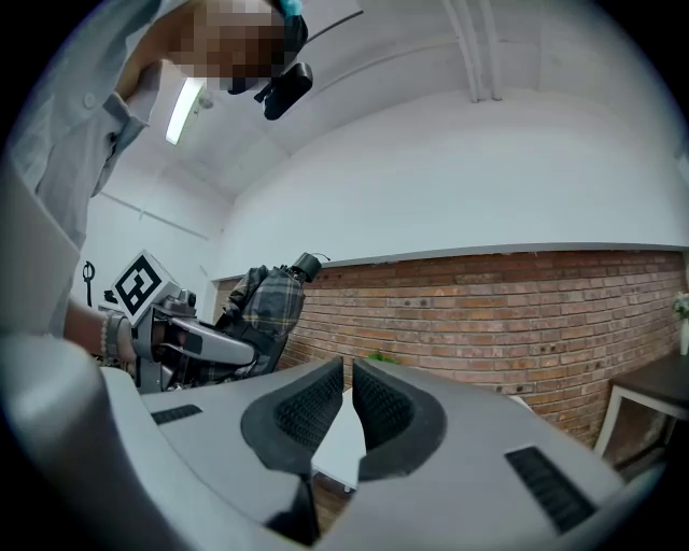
The depth at pixel (425, 141) is eighty-eight centimetres.
Of pixel (379, 375) and pixel (294, 131), the lower depth value goes to pixel (379, 375).
Pixel (280, 364) lies at a distance from pixel (201, 225) of about two hundred ninety-two centimetres.
Pixel (280, 364) is at a depth of one hundred twenty-nine centimetres.
The depth at pixel (243, 186) is two hundred fifty-seven centimetres.
The z-distance from the camera to pixel (286, 205) is one hundred fifty-six centimetres.
